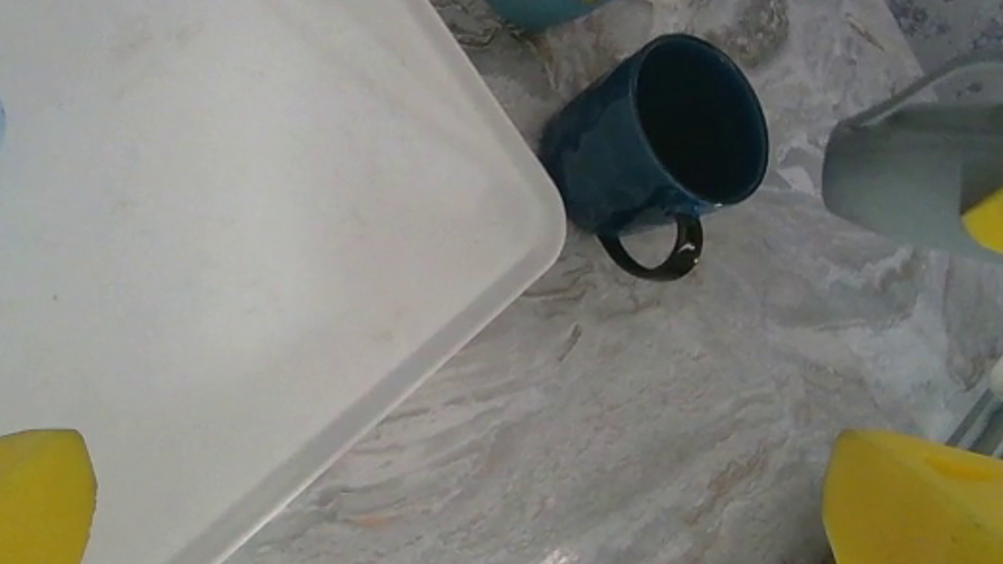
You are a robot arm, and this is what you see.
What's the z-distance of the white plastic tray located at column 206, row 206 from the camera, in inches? 12.8 in
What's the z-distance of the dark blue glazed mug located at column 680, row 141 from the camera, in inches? 16.5 in
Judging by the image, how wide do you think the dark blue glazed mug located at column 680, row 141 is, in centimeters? 11.4 cm
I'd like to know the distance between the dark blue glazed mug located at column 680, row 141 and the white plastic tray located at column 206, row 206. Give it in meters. 0.254 m
